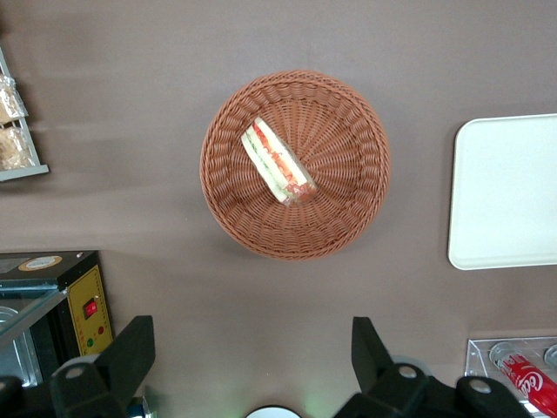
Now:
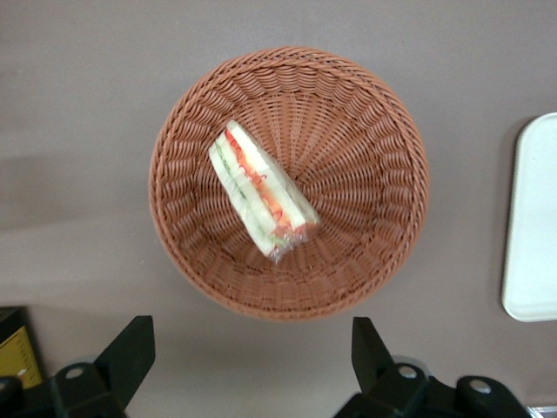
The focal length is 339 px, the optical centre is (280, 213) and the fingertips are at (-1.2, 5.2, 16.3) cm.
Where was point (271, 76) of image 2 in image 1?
[286, 88]
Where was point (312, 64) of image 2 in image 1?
[313, 82]
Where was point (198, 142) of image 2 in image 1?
[233, 132]
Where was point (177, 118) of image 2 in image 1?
[223, 114]
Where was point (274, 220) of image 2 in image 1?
[287, 180]
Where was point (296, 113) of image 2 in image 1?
[302, 114]
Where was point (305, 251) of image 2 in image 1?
[306, 212]
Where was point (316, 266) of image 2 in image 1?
[313, 224]
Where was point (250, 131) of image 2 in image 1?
[270, 125]
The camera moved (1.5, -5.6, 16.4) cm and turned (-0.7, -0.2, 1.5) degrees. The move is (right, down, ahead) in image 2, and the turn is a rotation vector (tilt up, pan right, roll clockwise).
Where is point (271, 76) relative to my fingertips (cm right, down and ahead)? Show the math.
Same point in image 1: (286, 88)
Lens distortion: small
Corrected for the turn = (286, 88) rotated by (0.7, 0.2, -1.5) degrees = (284, 83)
Parallax in x = 284 - 271 = 13 px
Pixels from centre = 284 - 280 = 4 px
Depth = (focal length * move right - pixels from centre * move ahead) / parallax = (339 * 1.5 - 4 * 16.4) / 13 = (508.5 - 65.6) / 13 = 442.9 / 13 = 34.1 cm
Right of the camera ≈ -0.9 cm
Down from the camera ≈ -13.9 cm
From the fingertips = (right, down, depth) - fingertips = (-0.9, -13.9, 34.1) - (-1.2, 5.2, 16.3) = (0.3, -19.1, 17.8) cm
If I closed now, would that point be between the fingertips? no
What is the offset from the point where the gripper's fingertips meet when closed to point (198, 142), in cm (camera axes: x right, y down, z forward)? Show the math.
Same point in image 1: (233, 132)
Lens distortion: small
Corrected for the turn = (233, 132) rotated by (0.7, 0.2, -1.5) degrees = (232, 129)
Parallax in x = 232 - 198 = 34 px
Pixels from centre = 232 - 280 = -48 px
Depth = (focal length * move right - pixels from centre * move ahead) / parallax = (339 * 1.5 - (-48) * 16.4) / 34 = (508.5 - (-787.2)) / 34 = 1295.7 / 34 = 38.1 cm
Right of the camera = (x - centre x) * depth / focal length = (198 - 280) * 38.1 / 339 = -9.2 cm
Down from the camera = (y - centre y) * depth / focal length = (142 - 213) * 38.1 / 339 = -8.0 cm
From the fingertips = (right, down, depth) - fingertips = (-9.2, -8.0, 38.1) - (-1.2, 5.2, 16.3) = (-8.0, -13.2, 21.8) cm
If I closed now, would that point be between the fingertips? no
